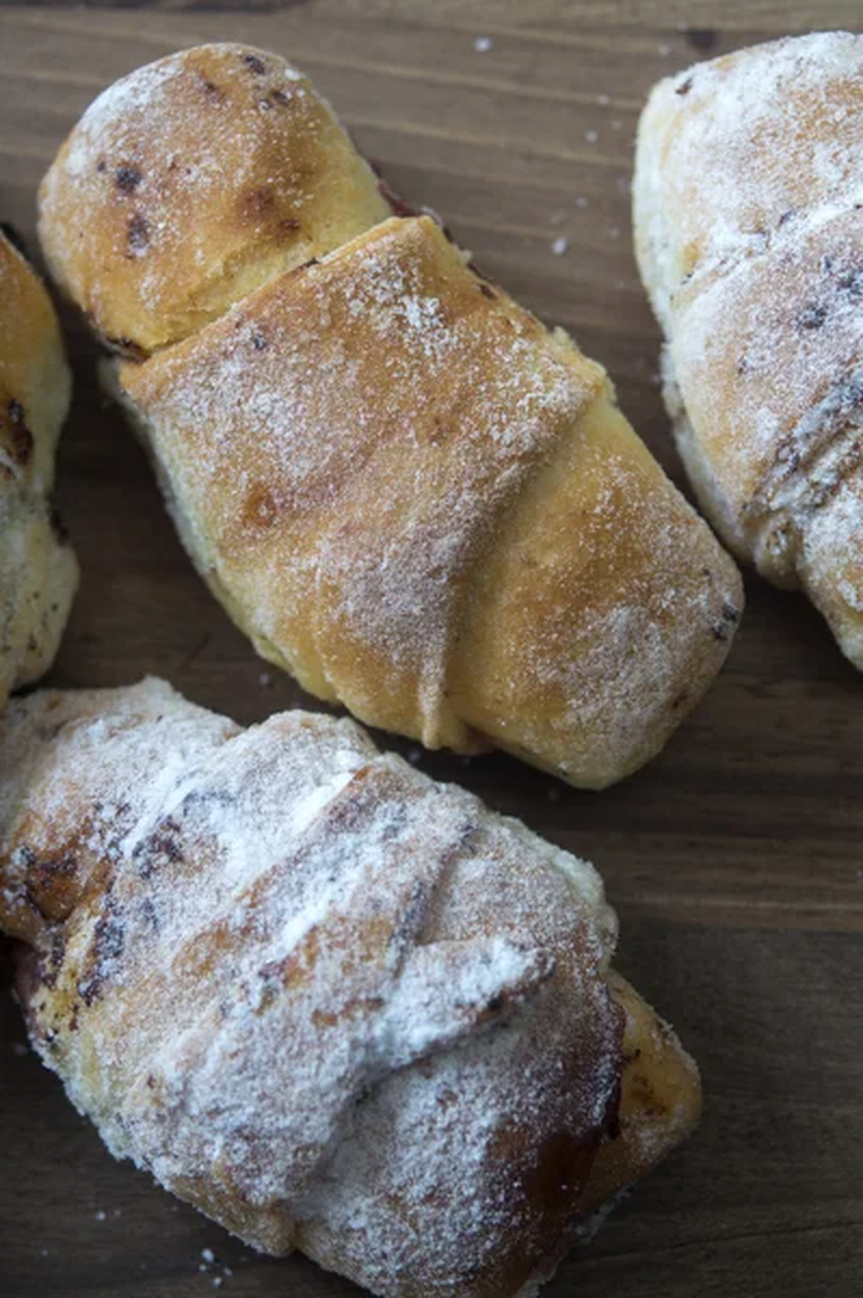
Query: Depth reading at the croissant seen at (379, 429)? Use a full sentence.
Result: The camera sees the croissant seen at (379, 429) at a depth of 22.6 centimeters.
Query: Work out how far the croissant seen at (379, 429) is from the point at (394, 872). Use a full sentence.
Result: The distance separating the croissant seen at (379, 429) and the point at (394, 872) is roughly 5.4 centimeters.
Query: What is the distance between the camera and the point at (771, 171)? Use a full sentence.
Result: The point at (771, 171) is at a depth of 23.7 centimeters.
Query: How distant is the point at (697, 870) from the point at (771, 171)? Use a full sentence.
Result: In the real scene, the point at (771, 171) and the point at (697, 870) are separated by 9.2 centimeters, point to point.
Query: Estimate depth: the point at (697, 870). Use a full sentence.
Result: From the viewpoint of this photo, the point at (697, 870) is 25.3 centimeters away.
